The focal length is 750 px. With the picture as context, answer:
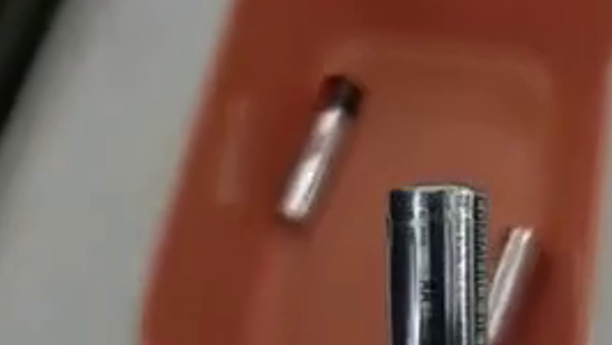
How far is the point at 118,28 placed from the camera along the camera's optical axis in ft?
0.916

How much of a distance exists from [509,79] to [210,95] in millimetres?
105

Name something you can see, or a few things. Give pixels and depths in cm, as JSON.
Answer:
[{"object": "silvery battery", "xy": [435, 267], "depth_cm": 9.8}, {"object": "orange tray", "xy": [387, 141], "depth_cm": 24.3}]

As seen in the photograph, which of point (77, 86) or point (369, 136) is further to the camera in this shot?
point (77, 86)

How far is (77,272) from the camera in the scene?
0.796 feet

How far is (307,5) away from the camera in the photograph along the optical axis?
0.772 ft

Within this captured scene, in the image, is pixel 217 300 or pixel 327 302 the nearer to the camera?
pixel 217 300

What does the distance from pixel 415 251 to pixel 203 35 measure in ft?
0.623

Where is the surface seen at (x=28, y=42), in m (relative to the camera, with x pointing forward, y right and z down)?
(0.277, -0.096, -0.044)

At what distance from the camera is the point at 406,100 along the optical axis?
0.815 ft

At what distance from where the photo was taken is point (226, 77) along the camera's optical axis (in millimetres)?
202

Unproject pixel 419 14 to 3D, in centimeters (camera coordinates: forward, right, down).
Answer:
(24.8, 3.8, -5.1)

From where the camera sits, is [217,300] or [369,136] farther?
[369,136]

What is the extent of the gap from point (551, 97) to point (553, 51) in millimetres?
14

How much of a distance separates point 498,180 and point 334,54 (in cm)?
6.9

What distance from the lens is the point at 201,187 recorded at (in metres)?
0.192

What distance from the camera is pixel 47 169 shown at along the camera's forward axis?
10.22 inches

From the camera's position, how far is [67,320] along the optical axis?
0.236m
